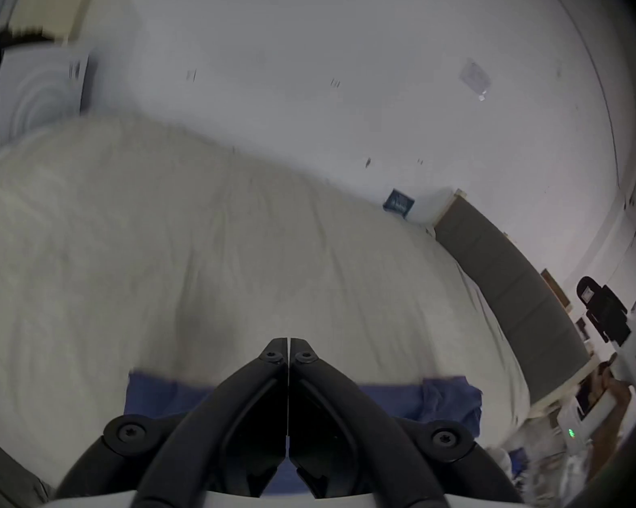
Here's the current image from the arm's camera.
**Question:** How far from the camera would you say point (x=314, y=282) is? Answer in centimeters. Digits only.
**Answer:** 47.4

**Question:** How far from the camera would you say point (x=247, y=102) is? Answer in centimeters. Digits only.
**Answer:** 85.7

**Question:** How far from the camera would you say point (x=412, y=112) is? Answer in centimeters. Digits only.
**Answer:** 96.4

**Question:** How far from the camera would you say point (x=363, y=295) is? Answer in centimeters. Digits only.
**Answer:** 52.6

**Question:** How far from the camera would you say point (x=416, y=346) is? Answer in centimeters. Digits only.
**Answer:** 48.6

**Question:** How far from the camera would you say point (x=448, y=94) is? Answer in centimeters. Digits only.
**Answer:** 89.9

